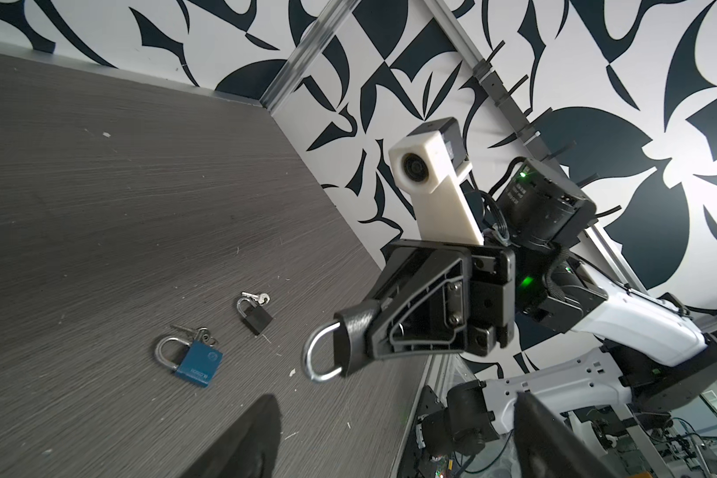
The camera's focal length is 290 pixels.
Which of the gripper's sides, right or left, faces away from the blue padlock at column 197, row 368 from the wrist camera's view?

right

For the small black padlock at column 256, row 318 to switch to the other side of the gripper, must it move left or right in the camera's view?

right

If the blue padlock at column 197, row 368 had to be moved to sit on the centre marker, should it go left or right?

right

